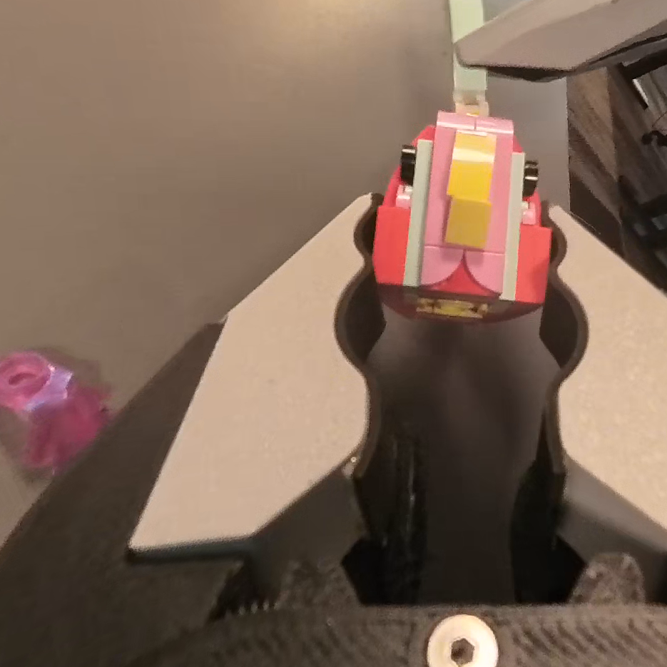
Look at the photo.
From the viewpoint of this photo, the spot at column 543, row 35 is 0.111 m away.
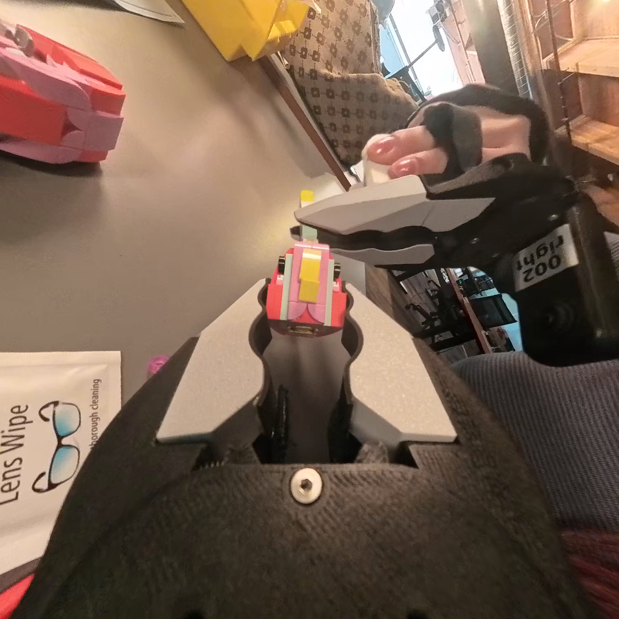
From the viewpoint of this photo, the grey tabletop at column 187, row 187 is 0.167 m away.
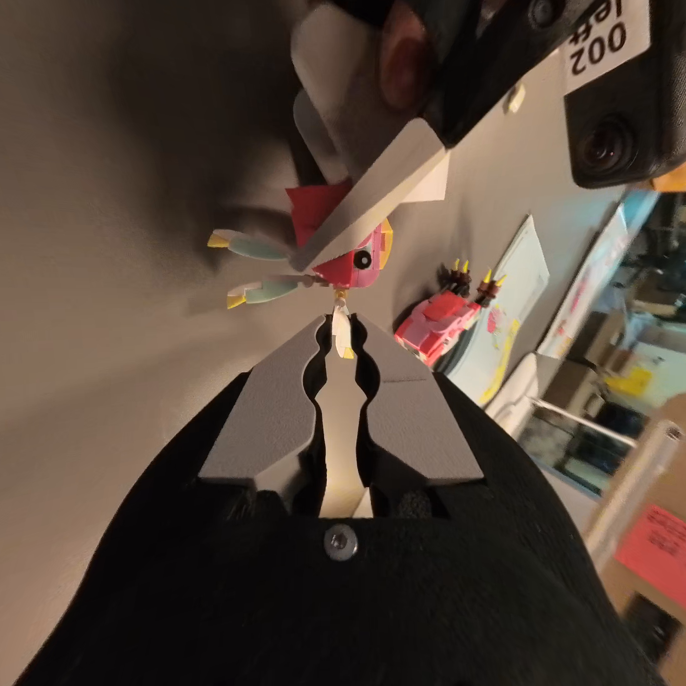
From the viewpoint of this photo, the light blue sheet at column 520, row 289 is 0.329 m away.
